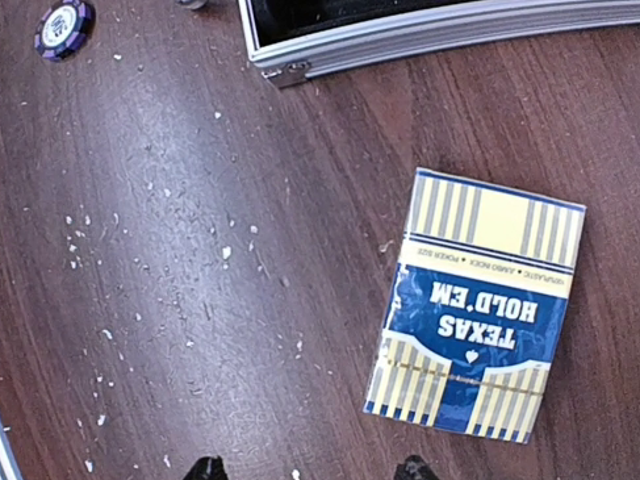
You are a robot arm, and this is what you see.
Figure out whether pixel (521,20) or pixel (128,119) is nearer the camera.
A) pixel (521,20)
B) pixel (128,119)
A
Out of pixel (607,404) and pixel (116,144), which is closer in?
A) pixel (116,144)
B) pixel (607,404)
B
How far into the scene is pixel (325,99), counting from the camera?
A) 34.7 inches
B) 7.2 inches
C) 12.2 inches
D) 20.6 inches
B
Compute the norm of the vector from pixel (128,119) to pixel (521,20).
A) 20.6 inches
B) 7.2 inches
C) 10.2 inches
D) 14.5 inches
B
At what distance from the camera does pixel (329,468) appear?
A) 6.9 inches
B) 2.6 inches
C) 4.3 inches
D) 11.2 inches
A
